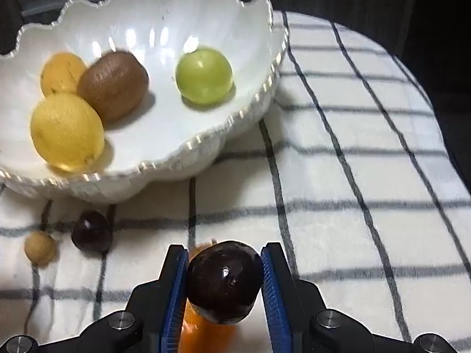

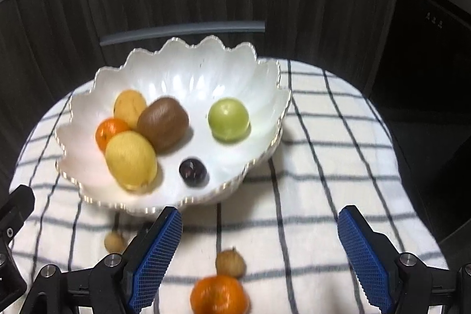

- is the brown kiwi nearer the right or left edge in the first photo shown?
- left
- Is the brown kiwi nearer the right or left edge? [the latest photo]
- left
